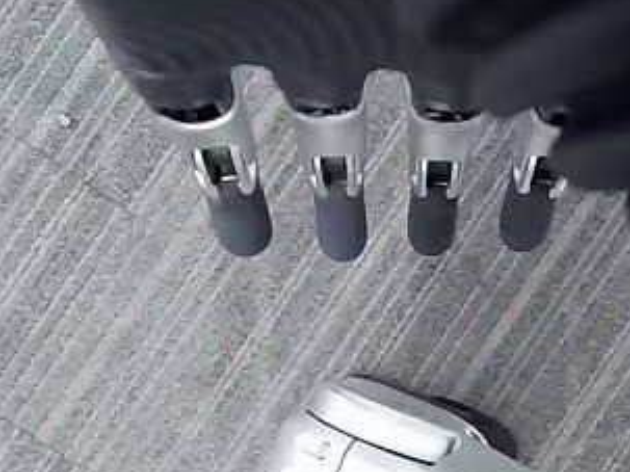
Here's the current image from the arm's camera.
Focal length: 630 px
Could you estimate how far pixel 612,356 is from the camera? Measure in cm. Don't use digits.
Fifty-four centimetres.
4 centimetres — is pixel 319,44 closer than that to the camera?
No.
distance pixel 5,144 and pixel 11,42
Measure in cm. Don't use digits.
Nine centimetres.
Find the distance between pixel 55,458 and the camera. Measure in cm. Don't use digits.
Sixty centimetres.
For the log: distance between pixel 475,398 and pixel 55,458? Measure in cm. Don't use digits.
Thirty-eight centimetres.
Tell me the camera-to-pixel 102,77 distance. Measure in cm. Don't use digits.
Sixty-two centimetres.
